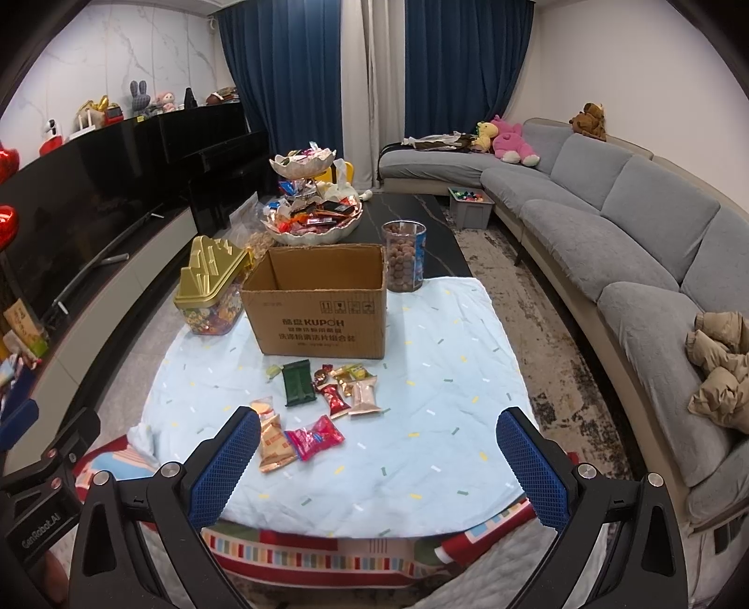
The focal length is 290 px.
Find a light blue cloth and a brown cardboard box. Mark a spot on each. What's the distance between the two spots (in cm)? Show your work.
Light blue cloth: at (420, 468), depth ≈ 35.6 cm
Brown cardboard box: at (318, 301), depth ≈ 41.8 cm
Gap across the image ≈ 27.1 cm
Depth gap = 41.8 - 35.6 = 6.2 cm
Distance = sqrt(gap across the image^2 + depth gap^2) = sqrt(27.1^2 + 6.2^2) = 27.8 cm
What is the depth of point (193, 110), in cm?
137.0
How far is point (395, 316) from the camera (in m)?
0.587
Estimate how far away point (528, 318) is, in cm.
115.3
